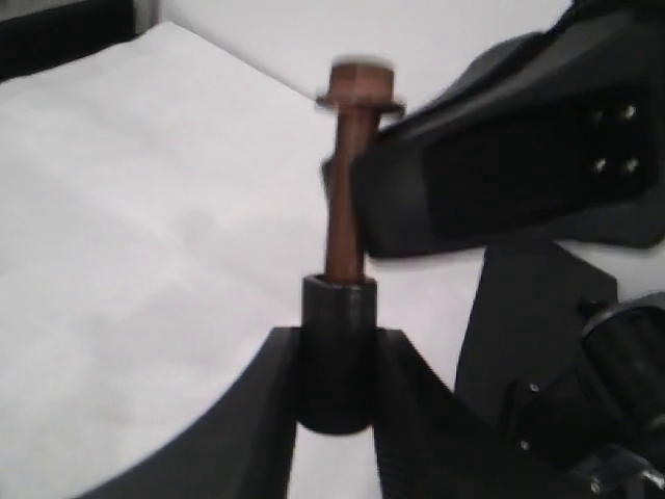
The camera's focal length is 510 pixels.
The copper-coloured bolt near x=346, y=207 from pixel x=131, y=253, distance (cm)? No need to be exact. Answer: 42 cm
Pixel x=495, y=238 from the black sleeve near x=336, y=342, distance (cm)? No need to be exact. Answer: 4 cm
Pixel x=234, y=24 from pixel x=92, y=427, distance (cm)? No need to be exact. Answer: 62 cm
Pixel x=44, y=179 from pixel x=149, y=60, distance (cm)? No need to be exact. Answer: 27 cm
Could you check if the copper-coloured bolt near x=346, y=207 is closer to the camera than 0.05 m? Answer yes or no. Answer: no
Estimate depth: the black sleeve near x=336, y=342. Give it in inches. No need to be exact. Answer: 4 in
